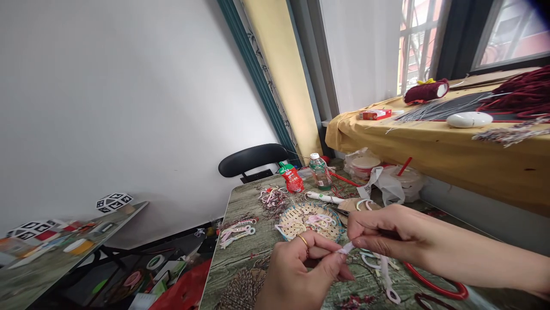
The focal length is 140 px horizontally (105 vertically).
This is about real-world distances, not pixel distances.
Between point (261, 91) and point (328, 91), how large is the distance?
363mm

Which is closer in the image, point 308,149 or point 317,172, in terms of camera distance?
point 317,172

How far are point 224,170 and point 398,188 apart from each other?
2.738ft

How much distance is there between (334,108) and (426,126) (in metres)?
0.351

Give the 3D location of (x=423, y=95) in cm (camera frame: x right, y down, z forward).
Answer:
(49.3, -26.5, 45.0)

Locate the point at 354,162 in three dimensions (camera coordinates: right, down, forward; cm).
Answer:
(29.6, 3.5, 50.6)

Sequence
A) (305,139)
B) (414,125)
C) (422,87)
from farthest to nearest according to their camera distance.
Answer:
(305,139), (422,87), (414,125)

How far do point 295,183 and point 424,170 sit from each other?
0.401 m

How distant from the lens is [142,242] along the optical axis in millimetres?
1240

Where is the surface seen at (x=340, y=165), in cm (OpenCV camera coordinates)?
(35.3, 7.5, 72.8)

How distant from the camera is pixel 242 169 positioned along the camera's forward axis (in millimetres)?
950

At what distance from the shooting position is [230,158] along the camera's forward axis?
2.838ft

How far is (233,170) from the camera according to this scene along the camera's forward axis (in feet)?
2.996

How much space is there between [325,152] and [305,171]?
20.2 centimetres

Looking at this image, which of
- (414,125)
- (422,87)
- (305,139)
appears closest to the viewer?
(414,125)

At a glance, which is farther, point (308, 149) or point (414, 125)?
point (308, 149)

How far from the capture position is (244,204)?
64.2 centimetres

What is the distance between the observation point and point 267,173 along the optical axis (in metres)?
1.111

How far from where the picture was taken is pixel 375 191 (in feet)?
1.615

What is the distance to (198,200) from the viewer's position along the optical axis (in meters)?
1.138

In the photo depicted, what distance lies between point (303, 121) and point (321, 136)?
0.155 m

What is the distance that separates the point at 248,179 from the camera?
1.090 metres
